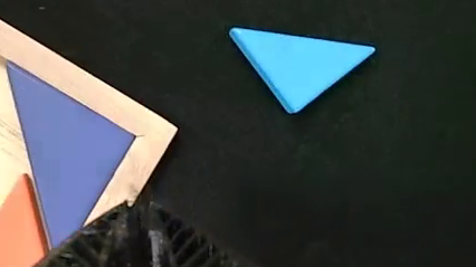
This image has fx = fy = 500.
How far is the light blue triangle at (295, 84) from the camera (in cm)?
16.0
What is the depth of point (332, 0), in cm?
16.8
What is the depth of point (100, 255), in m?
0.110
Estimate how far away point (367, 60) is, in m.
0.169
